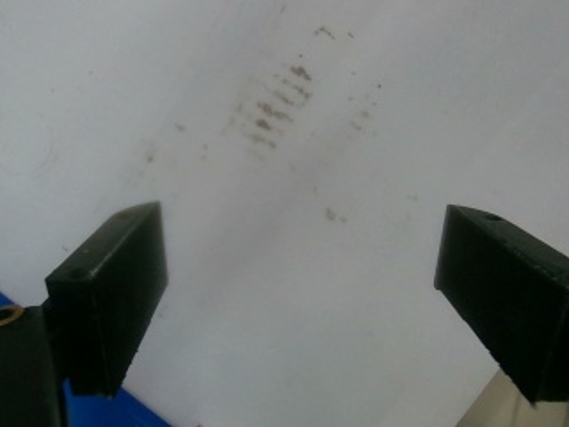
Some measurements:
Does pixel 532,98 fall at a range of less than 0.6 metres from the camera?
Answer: Yes.
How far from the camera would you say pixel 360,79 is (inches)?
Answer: About 10.9 inches from the camera.
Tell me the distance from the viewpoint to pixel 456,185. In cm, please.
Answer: 27.8 centimetres, roughly.
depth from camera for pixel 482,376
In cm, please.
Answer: It's 28.2 centimetres away.
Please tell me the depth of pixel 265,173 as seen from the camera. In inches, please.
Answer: It's about 10.9 inches away.
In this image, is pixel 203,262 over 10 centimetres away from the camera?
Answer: Yes.
